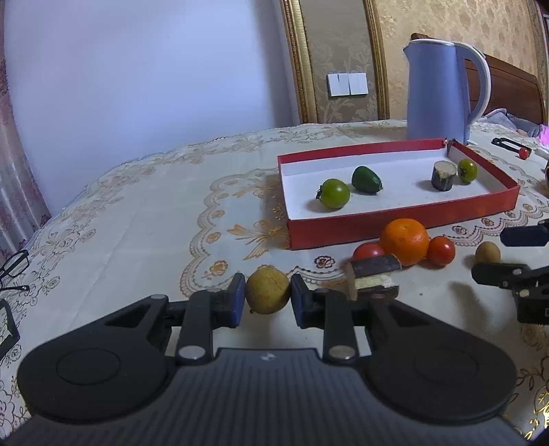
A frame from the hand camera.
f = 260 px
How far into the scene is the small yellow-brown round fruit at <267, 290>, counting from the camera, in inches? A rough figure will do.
5 in.

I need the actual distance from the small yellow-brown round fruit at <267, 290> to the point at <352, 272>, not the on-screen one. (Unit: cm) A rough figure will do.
7 cm.

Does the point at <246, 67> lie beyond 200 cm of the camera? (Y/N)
N.

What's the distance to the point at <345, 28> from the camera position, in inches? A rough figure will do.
30 in.

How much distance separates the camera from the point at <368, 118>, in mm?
954 mm.

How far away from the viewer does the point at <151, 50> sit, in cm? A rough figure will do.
74 cm.

